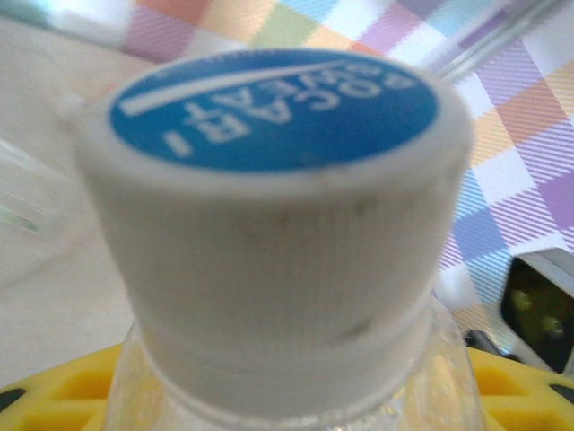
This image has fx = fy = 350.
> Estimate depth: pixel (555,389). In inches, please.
That's 2.4 in.
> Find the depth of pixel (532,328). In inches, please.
It's roughly 6.4 in from the lens.
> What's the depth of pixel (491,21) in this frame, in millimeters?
That's 658 mm.
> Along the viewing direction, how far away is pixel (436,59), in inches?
28.5 in.
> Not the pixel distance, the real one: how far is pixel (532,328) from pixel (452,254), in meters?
roughly 0.640 m
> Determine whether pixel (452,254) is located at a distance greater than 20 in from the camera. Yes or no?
yes
